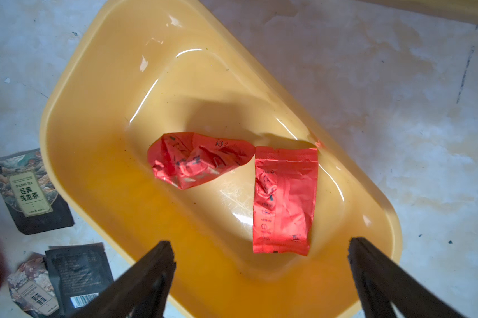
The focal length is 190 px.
1. Is the green label at column 35, row 206 positioned to the left or right of the gripper in this frame?
left
2. How far past the fingertips, in the pointing direction, is the green label at column 35, row 206? Spell it out.
eleven centimetres
